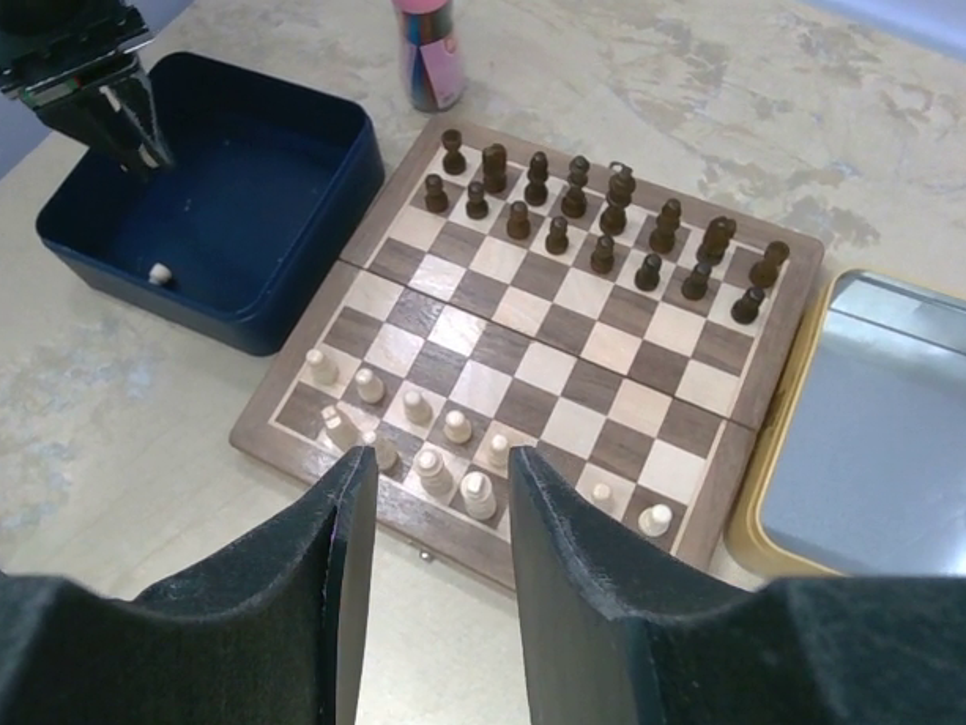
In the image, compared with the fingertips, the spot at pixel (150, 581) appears lower.
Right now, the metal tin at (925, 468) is 0.38 m from the gripper tips.
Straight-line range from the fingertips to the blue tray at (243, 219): 0.42 m.
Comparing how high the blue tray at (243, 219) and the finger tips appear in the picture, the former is higher.
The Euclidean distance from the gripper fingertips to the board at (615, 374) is 0.29 m.
